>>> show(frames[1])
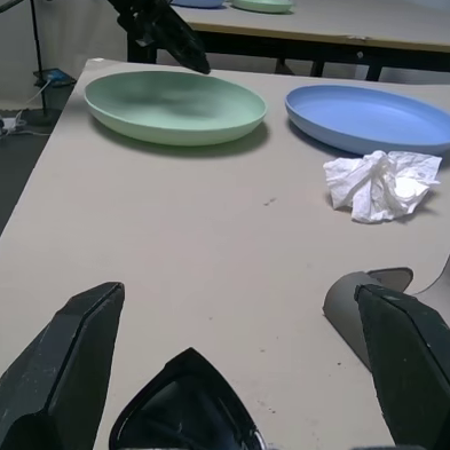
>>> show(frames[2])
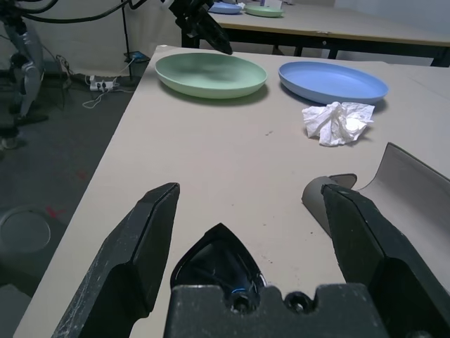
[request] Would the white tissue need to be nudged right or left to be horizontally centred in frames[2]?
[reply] Left
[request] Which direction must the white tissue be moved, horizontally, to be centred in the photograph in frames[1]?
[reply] Left
